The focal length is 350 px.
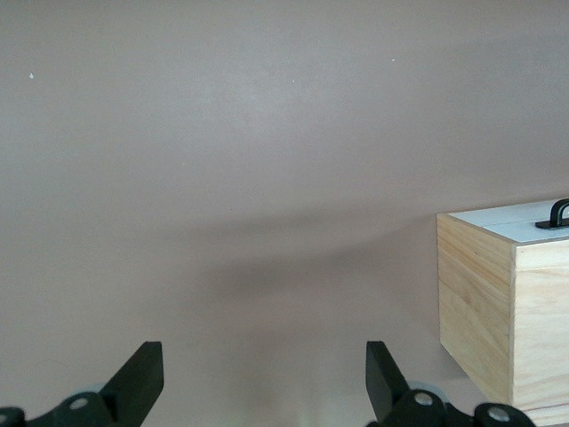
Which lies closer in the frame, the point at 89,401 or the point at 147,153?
the point at 89,401

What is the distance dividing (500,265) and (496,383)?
173mm

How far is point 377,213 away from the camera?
59.6cm

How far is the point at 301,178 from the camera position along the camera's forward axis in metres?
0.578

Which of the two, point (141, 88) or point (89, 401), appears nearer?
point (89, 401)

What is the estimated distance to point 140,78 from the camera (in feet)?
1.751

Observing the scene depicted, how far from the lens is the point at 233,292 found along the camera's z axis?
2.017 feet

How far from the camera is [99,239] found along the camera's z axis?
58.7cm

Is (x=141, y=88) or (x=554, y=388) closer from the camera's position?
(x=554, y=388)

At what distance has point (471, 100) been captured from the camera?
0.562 meters

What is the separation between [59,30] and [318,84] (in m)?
0.401

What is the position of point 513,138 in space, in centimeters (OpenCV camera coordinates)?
(38.3, -13.4, 57.8)

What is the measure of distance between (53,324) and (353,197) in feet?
1.905

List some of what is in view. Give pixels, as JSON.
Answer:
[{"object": "handle", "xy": [559, 214]}]

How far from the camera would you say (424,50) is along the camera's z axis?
543 mm

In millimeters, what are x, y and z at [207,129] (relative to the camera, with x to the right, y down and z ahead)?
(-128, -142, 554)

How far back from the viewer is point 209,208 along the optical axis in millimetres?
582

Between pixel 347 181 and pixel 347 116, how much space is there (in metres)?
0.106
